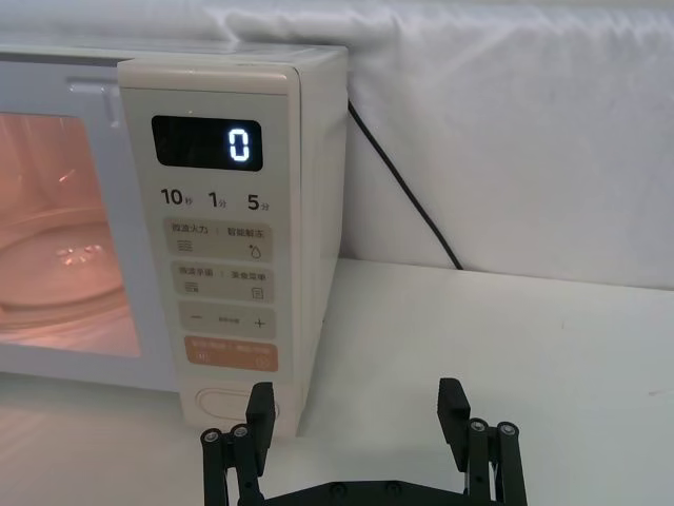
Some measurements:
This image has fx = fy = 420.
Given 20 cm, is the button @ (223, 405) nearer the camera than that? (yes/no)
No.

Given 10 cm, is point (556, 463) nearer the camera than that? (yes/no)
No.

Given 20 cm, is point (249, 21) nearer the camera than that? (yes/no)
No.

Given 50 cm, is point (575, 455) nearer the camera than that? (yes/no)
Yes.

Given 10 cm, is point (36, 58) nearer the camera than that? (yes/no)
No.

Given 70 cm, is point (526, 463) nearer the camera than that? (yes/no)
Yes.

